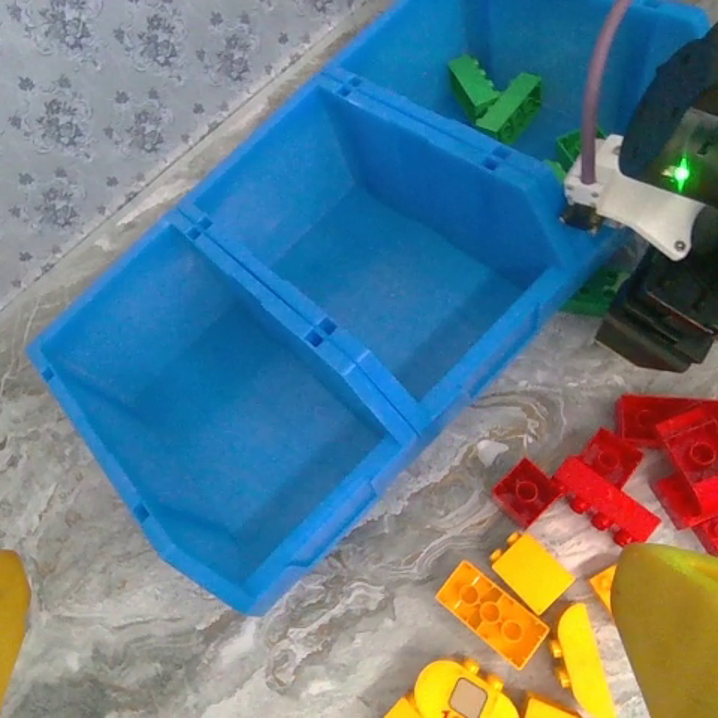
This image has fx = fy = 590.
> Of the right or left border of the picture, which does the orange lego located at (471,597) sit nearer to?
right
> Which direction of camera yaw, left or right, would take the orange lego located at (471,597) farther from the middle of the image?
left
